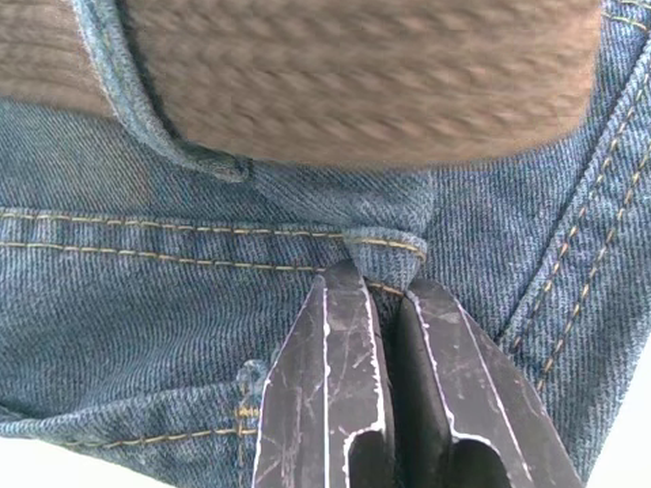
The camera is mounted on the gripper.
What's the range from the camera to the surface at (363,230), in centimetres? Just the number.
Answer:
9.0
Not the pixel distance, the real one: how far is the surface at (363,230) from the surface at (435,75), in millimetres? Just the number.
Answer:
32
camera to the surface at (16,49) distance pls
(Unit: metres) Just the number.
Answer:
0.101
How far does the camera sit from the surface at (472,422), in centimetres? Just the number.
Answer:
6.1
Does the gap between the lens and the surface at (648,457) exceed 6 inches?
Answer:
no
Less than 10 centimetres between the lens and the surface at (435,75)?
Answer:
yes
